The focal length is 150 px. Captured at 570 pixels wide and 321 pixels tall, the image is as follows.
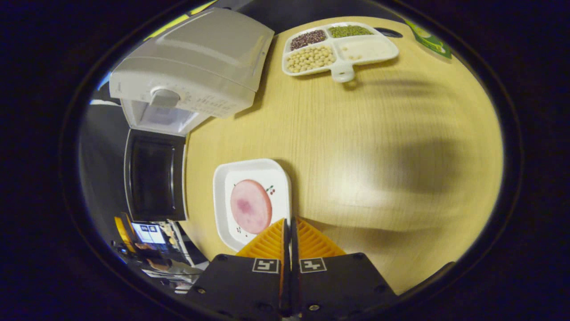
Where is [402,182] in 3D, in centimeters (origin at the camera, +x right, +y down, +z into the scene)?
(10.5, 1.9, 9.5)

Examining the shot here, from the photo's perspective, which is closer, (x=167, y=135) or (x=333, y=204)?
(x=333, y=204)

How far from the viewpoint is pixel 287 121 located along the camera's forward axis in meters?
0.173

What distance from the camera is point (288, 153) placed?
0.169m

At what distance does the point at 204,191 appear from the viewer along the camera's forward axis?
307 millimetres

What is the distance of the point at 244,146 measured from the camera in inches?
8.58

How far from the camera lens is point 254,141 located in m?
0.205

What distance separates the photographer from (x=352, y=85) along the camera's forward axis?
0.124 metres

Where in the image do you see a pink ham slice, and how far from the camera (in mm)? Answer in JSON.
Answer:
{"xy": [251, 206], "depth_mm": 179}

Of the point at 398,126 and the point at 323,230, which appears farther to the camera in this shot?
the point at 323,230

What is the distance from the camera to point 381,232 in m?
0.099

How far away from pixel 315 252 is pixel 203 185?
0.321 m

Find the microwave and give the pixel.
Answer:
[191, 57]

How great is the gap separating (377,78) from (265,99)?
16.2cm

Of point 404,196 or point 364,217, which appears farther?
point 364,217

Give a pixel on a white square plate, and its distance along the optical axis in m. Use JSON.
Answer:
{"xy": [231, 178], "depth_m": 0.219}

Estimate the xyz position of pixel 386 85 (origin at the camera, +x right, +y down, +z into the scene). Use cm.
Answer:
(10.8, -9.4, 10.1)

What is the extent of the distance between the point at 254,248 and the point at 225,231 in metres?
0.165

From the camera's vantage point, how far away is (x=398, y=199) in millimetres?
95

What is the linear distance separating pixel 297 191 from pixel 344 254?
0.311 ft
